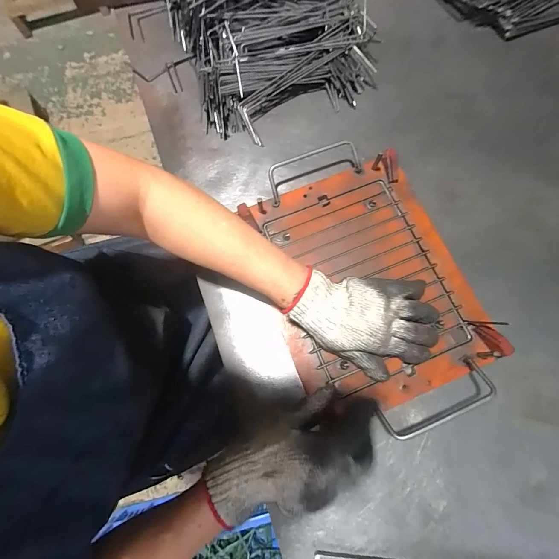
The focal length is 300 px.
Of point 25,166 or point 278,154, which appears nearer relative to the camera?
point 25,166

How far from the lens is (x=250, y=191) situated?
0.441m

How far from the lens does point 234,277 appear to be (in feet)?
1.033

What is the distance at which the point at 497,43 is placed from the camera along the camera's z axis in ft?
1.715

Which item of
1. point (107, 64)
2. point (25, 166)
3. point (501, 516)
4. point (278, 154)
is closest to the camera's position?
point (25, 166)

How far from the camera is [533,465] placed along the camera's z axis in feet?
1.133

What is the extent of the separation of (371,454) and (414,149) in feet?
1.366

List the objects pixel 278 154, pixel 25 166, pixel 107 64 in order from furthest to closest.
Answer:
pixel 107 64 > pixel 278 154 > pixel 25 166

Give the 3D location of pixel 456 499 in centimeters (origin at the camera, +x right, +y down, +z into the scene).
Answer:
(20.0, 24.8, 33.8)

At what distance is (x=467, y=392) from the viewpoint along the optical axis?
0.367 metres

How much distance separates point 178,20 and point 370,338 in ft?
1.920

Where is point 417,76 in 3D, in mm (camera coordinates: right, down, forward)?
(232, -342, 505)

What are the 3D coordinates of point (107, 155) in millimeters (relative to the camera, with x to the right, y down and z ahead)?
(-146, -105, 254)

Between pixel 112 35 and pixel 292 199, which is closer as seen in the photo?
pixel 292 199

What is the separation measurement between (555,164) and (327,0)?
0.439 metres

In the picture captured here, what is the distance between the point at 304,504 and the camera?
25.0 centimetres

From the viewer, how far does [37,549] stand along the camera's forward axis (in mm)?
183

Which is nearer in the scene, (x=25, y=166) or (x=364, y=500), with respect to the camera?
(x=25, y=166)

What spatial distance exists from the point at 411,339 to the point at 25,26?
2.099 metres

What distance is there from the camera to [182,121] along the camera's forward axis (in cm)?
47.1

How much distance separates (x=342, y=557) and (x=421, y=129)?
1.894 feet

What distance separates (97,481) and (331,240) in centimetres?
35.0

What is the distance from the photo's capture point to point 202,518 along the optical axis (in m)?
0.259
